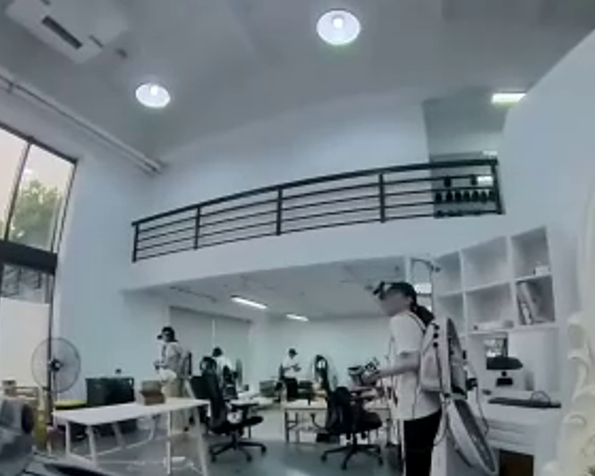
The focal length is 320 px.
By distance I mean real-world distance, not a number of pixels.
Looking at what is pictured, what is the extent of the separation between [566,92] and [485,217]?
79.82 inches

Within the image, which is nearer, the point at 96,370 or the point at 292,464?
the point at 292,464

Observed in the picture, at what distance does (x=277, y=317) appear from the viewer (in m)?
5.732

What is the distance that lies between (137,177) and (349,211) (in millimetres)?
4143

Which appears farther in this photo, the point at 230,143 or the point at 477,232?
the point at 230,143

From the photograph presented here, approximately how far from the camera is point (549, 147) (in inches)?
79.59

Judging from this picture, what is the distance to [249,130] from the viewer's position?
5585 mm

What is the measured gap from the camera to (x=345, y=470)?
2.380 m

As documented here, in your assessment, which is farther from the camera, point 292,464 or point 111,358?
point 111,358

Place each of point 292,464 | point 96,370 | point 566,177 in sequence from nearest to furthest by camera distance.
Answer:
point 566,177
point 292,464
point 96,370

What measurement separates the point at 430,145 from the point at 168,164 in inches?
177.85

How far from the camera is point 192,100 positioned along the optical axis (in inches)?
210.26

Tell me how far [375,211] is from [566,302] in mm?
2884

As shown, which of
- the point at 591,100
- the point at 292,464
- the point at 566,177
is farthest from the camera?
the point at 292,464

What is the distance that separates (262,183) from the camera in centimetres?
504.7

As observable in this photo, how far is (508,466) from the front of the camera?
1.460m

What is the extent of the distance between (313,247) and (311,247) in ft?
0.101

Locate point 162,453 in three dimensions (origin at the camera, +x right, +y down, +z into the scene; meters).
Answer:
(-1.584, 2.203, 2.926)

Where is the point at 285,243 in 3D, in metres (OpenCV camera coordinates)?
(-0.160, 0.068, 4.479)

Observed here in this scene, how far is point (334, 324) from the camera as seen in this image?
536.1cm

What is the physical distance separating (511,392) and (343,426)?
1654 millimetres

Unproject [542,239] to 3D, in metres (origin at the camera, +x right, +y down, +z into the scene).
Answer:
(1.475, -0.080, 1.650)

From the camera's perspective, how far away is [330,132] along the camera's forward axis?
496.4 centimetres
